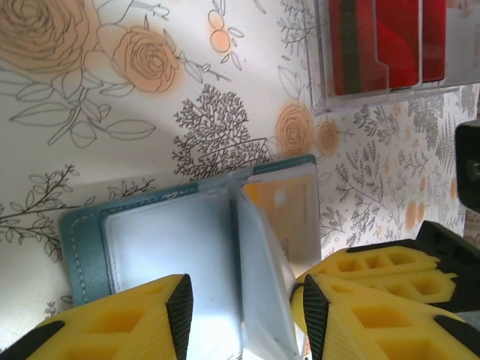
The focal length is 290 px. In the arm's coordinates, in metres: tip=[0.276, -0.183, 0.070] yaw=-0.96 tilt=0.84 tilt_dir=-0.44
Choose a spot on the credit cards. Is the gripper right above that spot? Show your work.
Credit cards: pixel (382, 41)
Spot straight below the gripper: (163, 250)
Error right in the image ≈ 0.137 m
Error up in the image ≈ 0.115 m
Image right, in the arm's axes = (cos(yaw), sin(yaw)) = (cos(-0.96), sin(-0.96)) = (0.574, -0.819)
Image up, in the arm's axes = (-sin(yaw), cos(yaw)) = (0.819, 0.574)
Move = error right × image right + error up × image up = 0.137 × (0.574, -0.819) + 0.115 × (0.819, 0.574) = (0.173, -0.046) m
Target = tip + move = (0.276, -0.183) + (0.173, -0.046) = (0.449, -0.229) m
Distance to move = √(0.173² + (-0.046)²) = 0.179 m
Lined up (within 0.02 m)? 0.179 ≥ 0.02, so no
